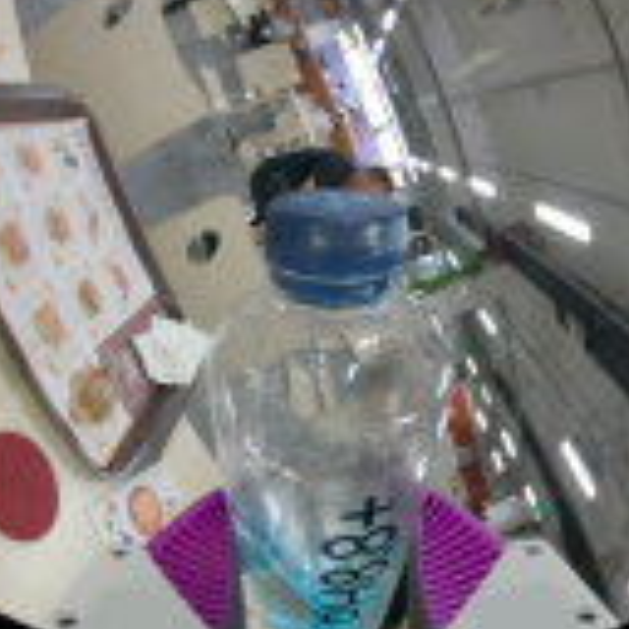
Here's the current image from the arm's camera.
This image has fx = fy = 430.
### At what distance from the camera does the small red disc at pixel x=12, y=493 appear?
Around 24.7 centimeters

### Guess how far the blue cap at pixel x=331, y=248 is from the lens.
Around 8.0 centimeters

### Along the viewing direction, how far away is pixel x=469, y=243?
Around 791.1 centimeters

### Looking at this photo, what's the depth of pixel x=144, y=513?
Around 39.1 centimeters

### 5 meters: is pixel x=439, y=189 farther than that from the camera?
Yep

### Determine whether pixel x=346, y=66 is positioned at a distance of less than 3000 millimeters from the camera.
Nope

